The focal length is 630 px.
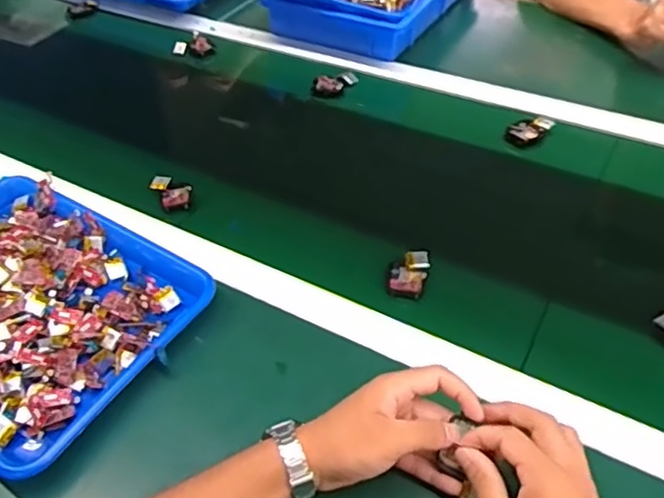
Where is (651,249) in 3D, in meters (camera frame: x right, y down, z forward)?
(0.553, 0.001, 1.150)

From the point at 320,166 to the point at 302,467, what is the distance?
3.544 feet

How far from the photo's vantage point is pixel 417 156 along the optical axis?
1381mm

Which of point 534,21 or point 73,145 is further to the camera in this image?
point 73,145

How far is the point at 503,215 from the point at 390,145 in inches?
11.08

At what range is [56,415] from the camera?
509 millimetres

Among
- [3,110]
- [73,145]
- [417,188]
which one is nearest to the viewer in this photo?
[417,188]

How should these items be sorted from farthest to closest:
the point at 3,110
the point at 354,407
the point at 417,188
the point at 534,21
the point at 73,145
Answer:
the point at 73,145 > the point at 3,110 > the point at 417,188 > the point at 534,21 > the point at 354,407

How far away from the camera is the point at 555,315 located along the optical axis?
23.81 inches

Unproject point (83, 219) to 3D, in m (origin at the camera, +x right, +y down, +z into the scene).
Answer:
(-0.260, -0.030, 0.640)

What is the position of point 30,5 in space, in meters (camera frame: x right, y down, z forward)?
(-0.621, -0.503, 1.245)

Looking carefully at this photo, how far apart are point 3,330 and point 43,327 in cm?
3.4

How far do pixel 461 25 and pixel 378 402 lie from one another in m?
0.779

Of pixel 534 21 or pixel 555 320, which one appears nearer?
pixel 555 320

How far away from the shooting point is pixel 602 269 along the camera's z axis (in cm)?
121.6

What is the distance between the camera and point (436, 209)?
1.393 m

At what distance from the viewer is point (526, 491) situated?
1.332 feet

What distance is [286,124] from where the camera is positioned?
1.456 metres

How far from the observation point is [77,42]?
1.682 m

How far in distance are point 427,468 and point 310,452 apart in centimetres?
9.5

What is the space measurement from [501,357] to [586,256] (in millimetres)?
741

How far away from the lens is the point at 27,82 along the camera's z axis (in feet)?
5.351

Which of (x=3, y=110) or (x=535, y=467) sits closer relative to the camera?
(x=535, y=467)
